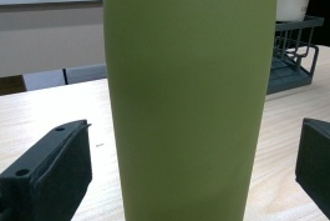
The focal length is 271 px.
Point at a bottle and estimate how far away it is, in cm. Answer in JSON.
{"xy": [190, 114], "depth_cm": 9.7}
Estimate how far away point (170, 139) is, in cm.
10.2
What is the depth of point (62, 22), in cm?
141.9
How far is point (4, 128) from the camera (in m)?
0.33
